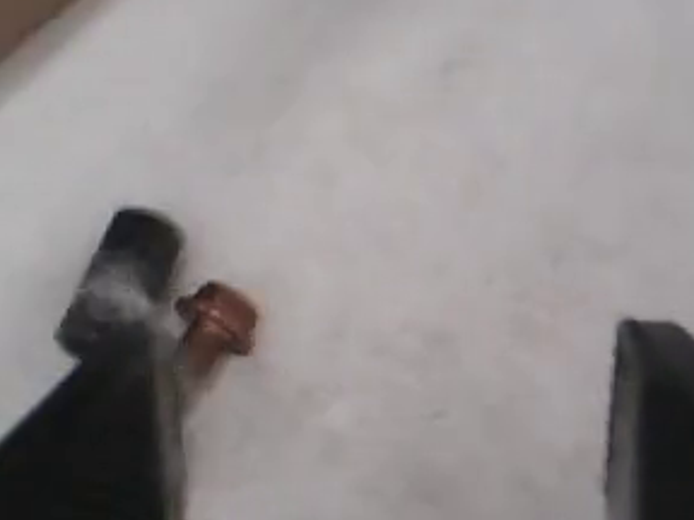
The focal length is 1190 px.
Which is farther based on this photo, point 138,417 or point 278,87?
point 278,87

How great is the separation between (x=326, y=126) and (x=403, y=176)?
0.94 inches

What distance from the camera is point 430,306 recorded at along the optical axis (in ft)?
0.961

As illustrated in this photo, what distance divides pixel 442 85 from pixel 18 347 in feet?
0.420

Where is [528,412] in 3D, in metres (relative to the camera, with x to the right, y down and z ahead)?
(0.043, 0.036, 0.288)

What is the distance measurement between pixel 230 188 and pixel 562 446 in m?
0.100

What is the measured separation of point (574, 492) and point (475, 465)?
24 mm

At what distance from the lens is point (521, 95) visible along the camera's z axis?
324mm

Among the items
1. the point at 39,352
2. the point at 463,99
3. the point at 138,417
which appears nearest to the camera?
the point at 138,417

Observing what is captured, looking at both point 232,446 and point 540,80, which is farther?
point 540,80

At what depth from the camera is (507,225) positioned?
0.307 metres

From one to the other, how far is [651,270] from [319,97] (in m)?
0.098

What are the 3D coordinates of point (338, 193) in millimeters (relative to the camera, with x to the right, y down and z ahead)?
(-2, -17, 299)

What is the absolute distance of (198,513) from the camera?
26.3 cm

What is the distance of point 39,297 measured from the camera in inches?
10.70

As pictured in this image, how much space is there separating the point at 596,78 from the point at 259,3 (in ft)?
0.321

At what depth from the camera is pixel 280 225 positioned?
0.957 feet

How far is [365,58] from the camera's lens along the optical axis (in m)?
0.317

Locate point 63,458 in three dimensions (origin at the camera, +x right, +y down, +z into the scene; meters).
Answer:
(-0.021, 0.015, 0.094)

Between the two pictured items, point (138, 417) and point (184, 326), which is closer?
point (138, 417)

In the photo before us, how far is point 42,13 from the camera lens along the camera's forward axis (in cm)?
29.2

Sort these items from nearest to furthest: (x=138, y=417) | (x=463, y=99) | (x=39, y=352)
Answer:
(x=138, y=417), (x=39, y=352), (x=463, y=99)

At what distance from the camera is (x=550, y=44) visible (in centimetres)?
33.4
